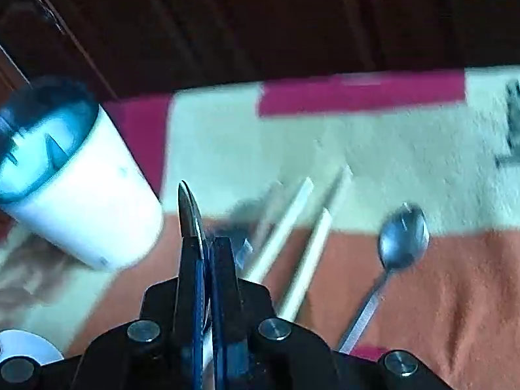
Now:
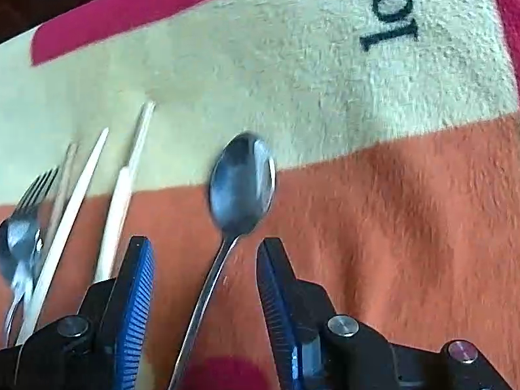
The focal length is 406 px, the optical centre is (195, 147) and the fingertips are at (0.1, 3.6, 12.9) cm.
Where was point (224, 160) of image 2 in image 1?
[393, 221]
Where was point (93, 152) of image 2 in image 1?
[298, 194]
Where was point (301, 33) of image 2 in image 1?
[459, 147]
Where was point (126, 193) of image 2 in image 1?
[326, 230]
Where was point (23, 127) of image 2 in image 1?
[232, 161]
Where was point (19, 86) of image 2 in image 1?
[237, 129]
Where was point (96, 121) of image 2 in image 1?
[299, 171]
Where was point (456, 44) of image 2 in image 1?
out of view
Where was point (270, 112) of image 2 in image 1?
[430, 195]
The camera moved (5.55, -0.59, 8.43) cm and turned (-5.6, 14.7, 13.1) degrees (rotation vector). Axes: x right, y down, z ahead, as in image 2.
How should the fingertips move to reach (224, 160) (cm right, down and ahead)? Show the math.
Match in image 1: (393, 221)
Lens distortion: too large to triangulate
Depth: about 17.3 cm
Right of the camera = (x - centre x) * depth / focal length = (224 - 195) * 17.3 / 406 = 1.2 cm
Down from the camera = (y - centre y) * depth / focal length = (160 - 147) * 17.3 / 406 = 0.6 cm
From the fingertips = (right, down, depth) - fingertips = (1.2, 0.6, 17.3) - (0.1, 3.6, 12.9) = (1.1, -3.0, 4.4) cm
If I closed now, would that point be between the fingertips? no
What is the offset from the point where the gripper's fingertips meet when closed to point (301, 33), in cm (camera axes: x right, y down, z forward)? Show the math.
Match in image 1: (459, 147)
Lens distortion: too large to triangulate
Depth: about 16.3 cm
Right of the camera: about 4.5 cm
Down from the camera: about -4.8 cm
From the fingertips = (right, down, depth) - fingertips = (4.5, -4.8, 16.3) - (0.1, 3.6, 12.9) = (4.4, -8.4, 3.4) cm
If I closed now, would that point be between the fingertips? no
